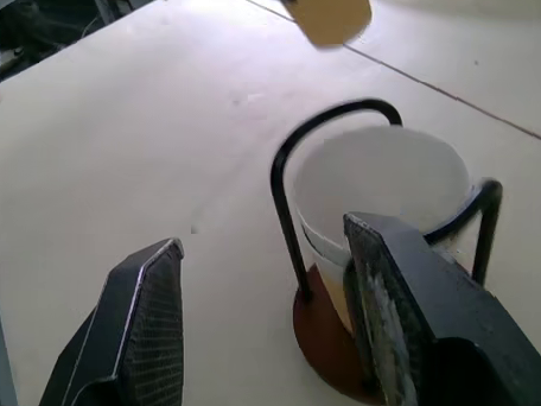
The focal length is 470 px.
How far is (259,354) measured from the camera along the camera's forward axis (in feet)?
0.884

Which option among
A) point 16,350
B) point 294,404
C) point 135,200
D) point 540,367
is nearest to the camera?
point 540,367

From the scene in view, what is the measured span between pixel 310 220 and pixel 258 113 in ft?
0.868

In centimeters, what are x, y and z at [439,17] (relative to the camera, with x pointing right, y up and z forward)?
(17.0, 18.7, 49.2)

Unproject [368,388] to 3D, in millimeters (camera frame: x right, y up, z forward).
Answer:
(51, -97, 245)

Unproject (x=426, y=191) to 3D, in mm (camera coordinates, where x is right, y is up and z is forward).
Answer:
(62, 4, 192)

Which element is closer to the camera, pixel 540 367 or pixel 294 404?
pixel 540 367

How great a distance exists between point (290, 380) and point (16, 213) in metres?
0.313

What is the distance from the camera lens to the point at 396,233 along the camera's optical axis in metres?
0.084

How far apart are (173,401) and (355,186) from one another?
0.139 meters

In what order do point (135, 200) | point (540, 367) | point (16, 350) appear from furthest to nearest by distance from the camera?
point (135, 200) > point (16, 350) > point (540, 367)

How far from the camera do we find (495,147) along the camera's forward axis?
0.354m

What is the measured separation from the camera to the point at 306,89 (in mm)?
452

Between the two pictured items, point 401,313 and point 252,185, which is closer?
point 401,313

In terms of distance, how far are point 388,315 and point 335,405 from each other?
18.8cm

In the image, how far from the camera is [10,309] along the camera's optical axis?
339 millimetres

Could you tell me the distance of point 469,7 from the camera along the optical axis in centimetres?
49.2

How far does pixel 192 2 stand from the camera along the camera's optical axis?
0.656 metres

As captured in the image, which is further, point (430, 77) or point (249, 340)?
point (430, 77)

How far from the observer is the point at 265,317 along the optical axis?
0.936ft

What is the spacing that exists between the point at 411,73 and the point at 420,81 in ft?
0.049

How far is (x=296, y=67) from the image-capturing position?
0.484 meters

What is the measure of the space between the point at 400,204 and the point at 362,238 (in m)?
0.105
